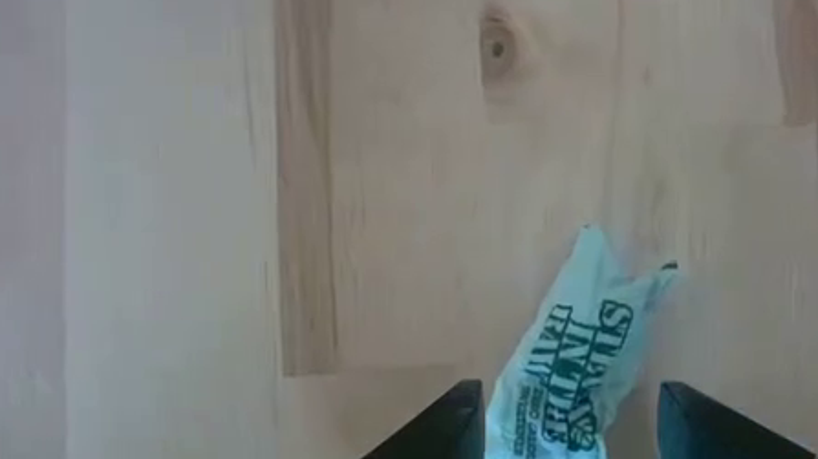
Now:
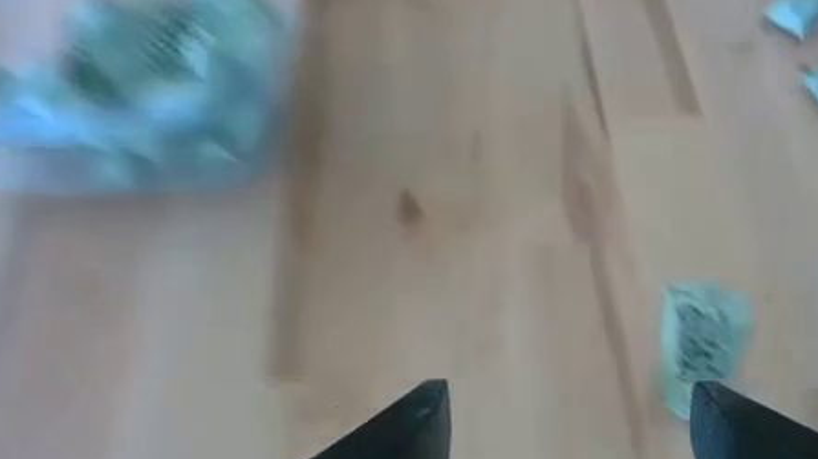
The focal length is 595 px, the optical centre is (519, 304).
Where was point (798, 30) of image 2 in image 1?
out of view
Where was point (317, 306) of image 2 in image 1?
[351, 237]
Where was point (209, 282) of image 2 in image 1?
[162, 187]
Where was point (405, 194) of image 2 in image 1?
[493, 14]
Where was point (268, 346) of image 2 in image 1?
[275, 310]
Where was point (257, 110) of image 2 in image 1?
out of view
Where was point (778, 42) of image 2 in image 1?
out of view
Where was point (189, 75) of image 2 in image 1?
out of view
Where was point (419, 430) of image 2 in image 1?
on the gripper
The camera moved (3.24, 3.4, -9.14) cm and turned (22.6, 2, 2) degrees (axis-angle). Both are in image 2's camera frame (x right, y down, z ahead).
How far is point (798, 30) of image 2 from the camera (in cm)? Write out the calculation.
Match in image 1: out of view, so can't triangulate
Depth ≈ 28.0 cm
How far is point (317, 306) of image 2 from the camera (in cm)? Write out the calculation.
Match in image 1: (351, 237)
Lens distortion: small
With the camera's turn undone = (351, 237) rotated by (-22.6, -2, -2) degrees = (323, 484)
Parallax in y = 484 - 306 = 178 px
Pixels from centre = 484 - 304 = 180 px
Depth = (focal length · move down - pixels from centre · move ahead) / parallax = (595 · 3.4 - 180 · (-9.14)) / 178 = (2023 - (-1645.2)) / 178 = 3668.2 / 178 = 20.6 cm
